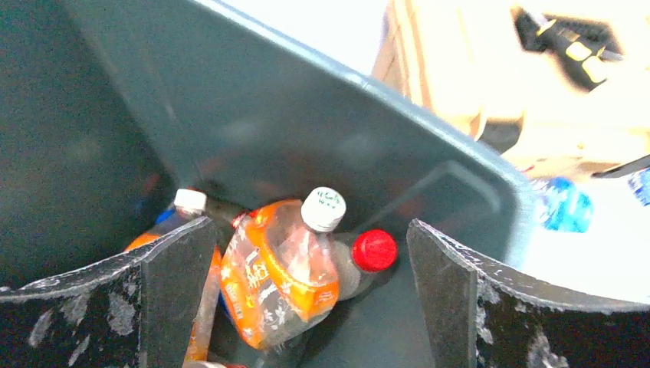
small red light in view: Nope.
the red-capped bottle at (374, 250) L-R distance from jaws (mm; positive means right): 44
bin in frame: Yep.
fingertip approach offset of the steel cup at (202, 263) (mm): Can't see any steel cup.
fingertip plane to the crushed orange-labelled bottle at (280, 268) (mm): 34
